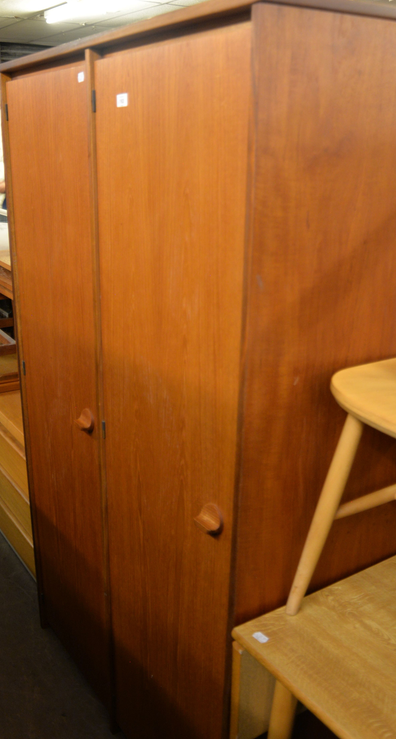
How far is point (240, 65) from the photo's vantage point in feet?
3.04

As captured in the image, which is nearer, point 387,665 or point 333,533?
point 387,665

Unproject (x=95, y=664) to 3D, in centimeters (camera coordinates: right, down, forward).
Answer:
(-29, 84, 182)

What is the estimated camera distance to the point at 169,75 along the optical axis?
1.09 metres

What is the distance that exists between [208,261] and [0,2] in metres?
9.24

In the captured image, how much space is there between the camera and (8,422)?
2497 mm

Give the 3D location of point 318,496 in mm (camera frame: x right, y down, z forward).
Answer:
(221, 232, 1174)

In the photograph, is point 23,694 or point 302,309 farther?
point 23,694

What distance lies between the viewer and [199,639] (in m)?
1.27

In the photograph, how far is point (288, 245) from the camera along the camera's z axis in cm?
98

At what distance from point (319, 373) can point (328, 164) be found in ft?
1.09

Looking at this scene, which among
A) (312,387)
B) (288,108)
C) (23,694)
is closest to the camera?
(288,108)

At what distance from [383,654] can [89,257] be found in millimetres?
1002

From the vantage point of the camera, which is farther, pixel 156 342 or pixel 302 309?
pixel 156 342

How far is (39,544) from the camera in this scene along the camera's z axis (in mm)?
2114

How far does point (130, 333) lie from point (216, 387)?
0.32m

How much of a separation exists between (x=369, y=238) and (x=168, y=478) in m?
0.59

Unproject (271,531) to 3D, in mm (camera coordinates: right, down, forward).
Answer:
(130, 285, 1126)

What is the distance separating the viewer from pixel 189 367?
116 cm

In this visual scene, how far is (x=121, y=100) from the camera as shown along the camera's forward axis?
4.08 feet

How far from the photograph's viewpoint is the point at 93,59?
134 cm

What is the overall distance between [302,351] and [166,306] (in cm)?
28

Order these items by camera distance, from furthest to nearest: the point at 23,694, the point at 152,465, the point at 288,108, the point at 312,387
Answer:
the point at 23,694 > the point at 152,465 > the point at 312,387 > the point at 288,108
